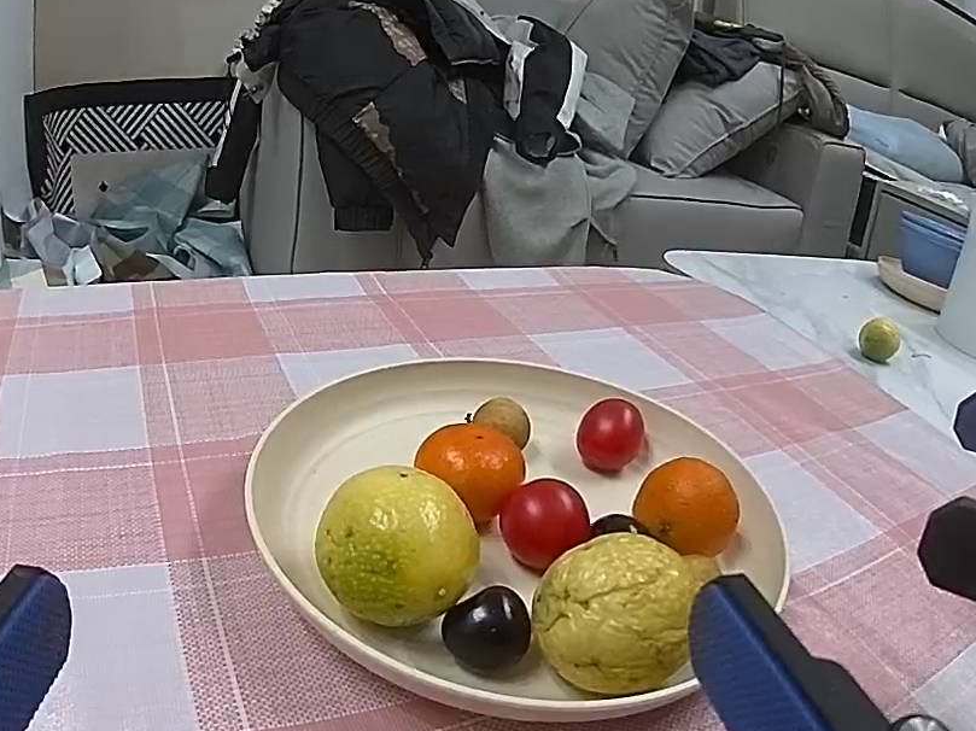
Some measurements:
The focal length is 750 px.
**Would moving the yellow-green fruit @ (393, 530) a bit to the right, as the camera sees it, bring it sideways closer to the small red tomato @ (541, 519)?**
yes

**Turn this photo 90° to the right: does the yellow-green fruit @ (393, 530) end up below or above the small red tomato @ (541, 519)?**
above

